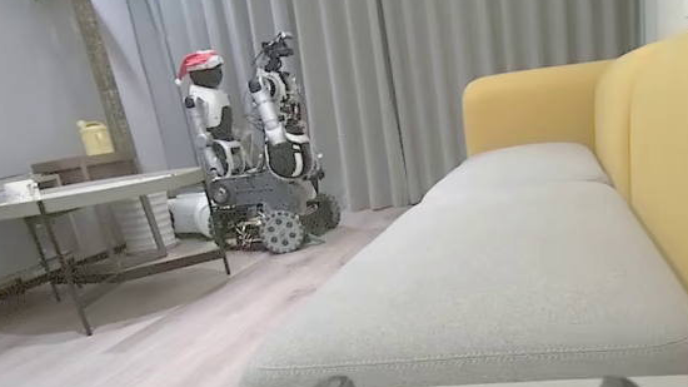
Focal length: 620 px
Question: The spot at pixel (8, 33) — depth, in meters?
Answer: 3.365 m

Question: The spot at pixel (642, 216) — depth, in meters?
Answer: 1.268 m

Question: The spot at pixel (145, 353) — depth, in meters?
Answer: 1.899 m

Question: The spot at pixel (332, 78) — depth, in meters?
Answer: 3.957 m

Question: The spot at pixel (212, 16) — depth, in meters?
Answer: 4.147 m

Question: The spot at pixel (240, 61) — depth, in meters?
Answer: 4.122 m

